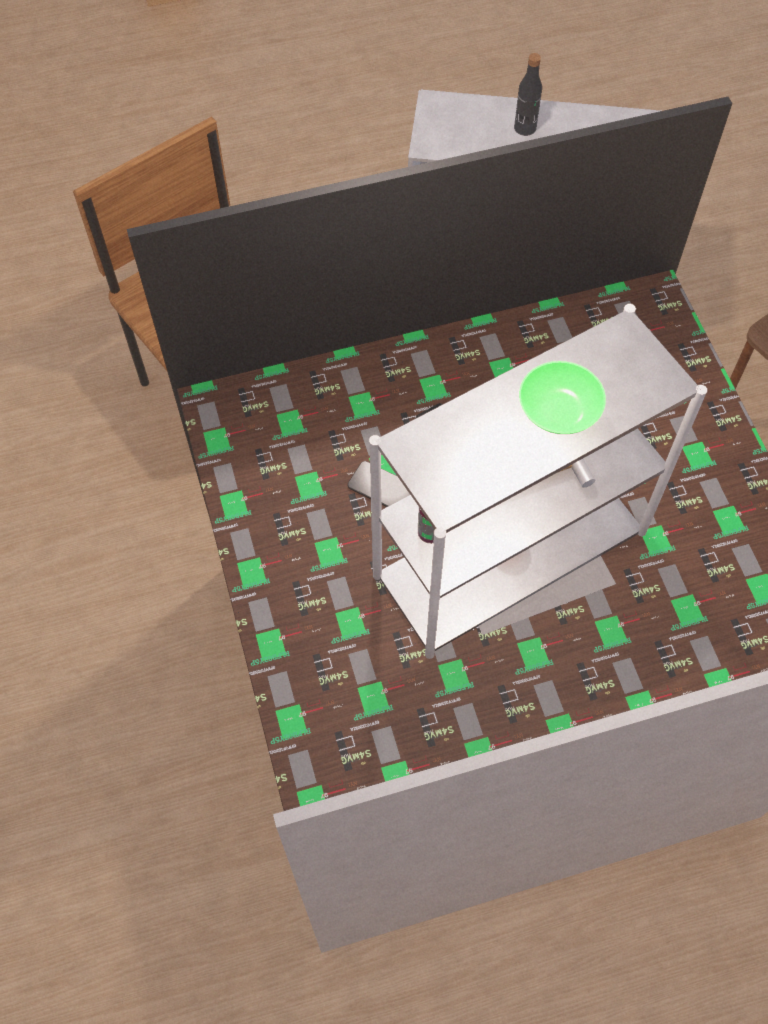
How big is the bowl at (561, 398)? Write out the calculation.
Physical size ≈ 13.7 cm
Endpoints: (519, 398), (605, 398)
Size in pixels = 605 − 519 = 86 px
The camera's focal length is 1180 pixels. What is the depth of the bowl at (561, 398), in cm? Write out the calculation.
Distance from the camera = focal length × physical size ÷ size in pixels = 1180 × 13.7 ÷ 86 = 188.0 cm
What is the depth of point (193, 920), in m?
2.940
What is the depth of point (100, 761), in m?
3.131
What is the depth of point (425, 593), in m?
2.305
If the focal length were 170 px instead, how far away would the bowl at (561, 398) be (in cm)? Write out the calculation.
Distance from the camera = focal length × physical size ÷ size in pixels = 170 × 13.7 ÷ 86 = 27.1 cm
